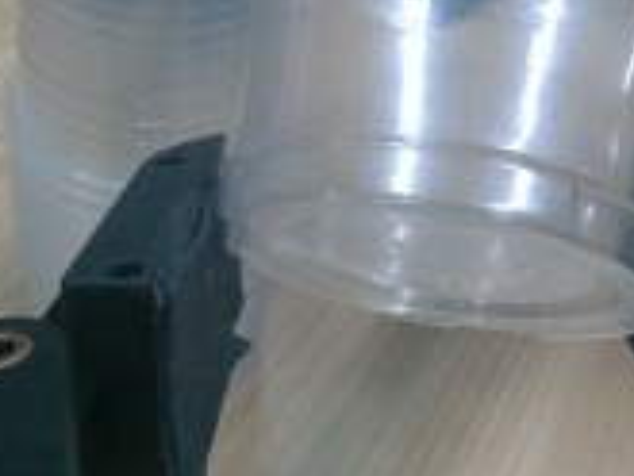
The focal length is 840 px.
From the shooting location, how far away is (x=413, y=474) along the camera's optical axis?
9.73 inches

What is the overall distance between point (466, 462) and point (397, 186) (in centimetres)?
19.5

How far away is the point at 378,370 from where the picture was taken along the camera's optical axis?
0.275 m

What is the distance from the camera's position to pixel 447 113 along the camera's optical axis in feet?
0.246

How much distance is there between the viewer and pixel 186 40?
6.90 inches

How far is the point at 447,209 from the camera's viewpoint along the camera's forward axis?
0.074 m

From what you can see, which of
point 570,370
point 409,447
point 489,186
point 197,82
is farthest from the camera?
point 570,370

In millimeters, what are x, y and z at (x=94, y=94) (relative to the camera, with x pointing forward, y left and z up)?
(180, 48, 31)

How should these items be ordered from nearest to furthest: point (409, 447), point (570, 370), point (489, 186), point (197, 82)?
point (489, 186)
point (197, 82)
point (409, 447)
point (570, 370)

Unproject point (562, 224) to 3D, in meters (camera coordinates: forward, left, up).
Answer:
(0.075, -0.022, 0.001)

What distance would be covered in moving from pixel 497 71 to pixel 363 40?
0.013 meters

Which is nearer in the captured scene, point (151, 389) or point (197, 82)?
point (151, 389)

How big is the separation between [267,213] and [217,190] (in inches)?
0.47

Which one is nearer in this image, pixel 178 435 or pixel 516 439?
pixel 178 435

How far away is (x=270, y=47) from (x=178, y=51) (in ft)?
0.311

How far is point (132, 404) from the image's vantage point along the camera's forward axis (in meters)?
0.078

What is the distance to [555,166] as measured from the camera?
0.245ft

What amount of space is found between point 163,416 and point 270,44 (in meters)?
0.039

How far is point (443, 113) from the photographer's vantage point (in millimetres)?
75

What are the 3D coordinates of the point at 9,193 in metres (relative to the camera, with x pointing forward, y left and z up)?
(0.318, 0.115, 0.017)

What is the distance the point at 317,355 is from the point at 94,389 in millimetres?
202

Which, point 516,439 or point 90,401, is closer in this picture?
point 90,401

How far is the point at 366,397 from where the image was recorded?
0.872 feet
